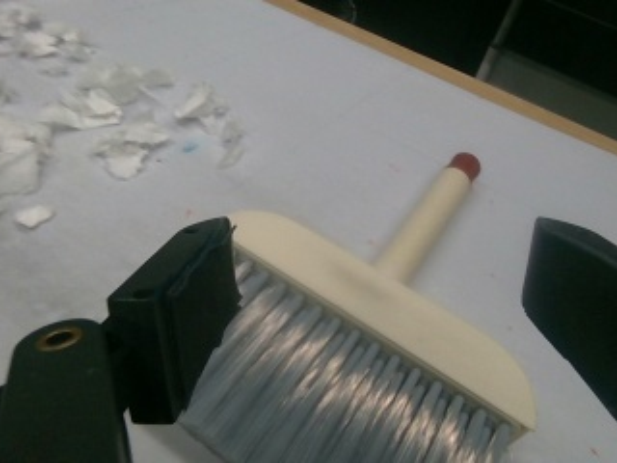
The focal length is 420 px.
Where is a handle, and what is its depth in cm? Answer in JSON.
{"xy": [400, 261], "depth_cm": 23.2}
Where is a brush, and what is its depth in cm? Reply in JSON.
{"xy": [351, 377], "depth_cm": 15.8}
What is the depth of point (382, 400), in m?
0.154
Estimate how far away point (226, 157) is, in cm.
27.0
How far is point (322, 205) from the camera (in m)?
0.258
